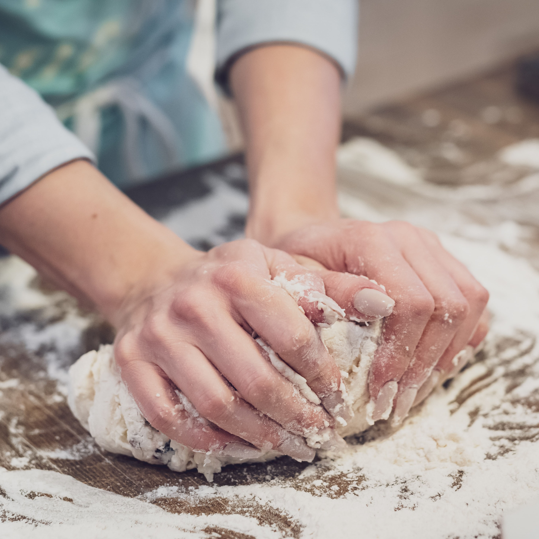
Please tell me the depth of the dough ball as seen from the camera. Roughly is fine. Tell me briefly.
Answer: Close to 0.57 meters.
